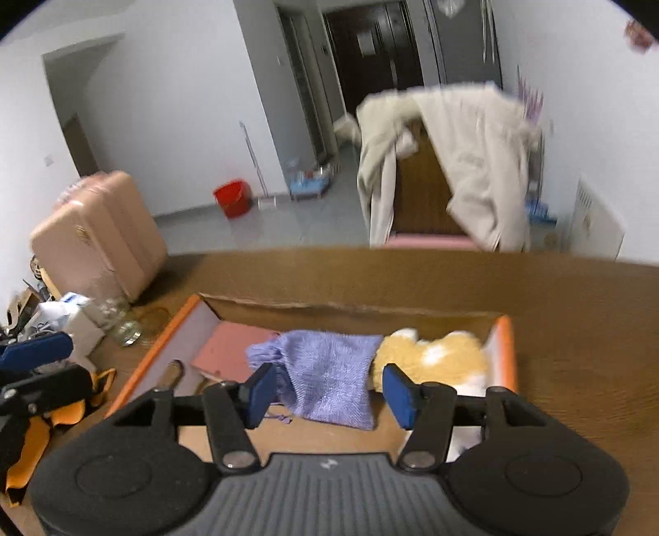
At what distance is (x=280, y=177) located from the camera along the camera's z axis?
8.446ft

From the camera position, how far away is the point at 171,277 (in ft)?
1.815

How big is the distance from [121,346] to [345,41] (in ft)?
14.823

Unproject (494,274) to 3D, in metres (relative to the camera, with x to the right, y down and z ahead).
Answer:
(0.214, -0.031, 0.360)

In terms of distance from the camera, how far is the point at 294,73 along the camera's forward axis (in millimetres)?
2567

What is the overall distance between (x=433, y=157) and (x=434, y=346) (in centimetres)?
73.3

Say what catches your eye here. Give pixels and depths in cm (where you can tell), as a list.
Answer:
- red bucket (233, 198): 269.2 cm
- pink suitcase (99, 235): 39.8 cm
- white packet (62, 313)

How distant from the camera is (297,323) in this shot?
0.312 m

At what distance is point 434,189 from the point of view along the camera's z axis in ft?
2.710

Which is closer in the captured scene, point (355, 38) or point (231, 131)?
point (231, 131)

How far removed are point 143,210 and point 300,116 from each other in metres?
2.857

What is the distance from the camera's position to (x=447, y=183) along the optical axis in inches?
31.28

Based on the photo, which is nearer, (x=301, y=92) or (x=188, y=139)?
(x=188, y=139)

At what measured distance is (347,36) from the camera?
304.5cm

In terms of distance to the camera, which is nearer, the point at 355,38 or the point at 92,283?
the point at 92,283

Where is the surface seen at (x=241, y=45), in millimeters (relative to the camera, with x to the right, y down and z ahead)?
(-722, -2033, 1756)

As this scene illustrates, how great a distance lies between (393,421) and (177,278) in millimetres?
483

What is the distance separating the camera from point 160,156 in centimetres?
265.2
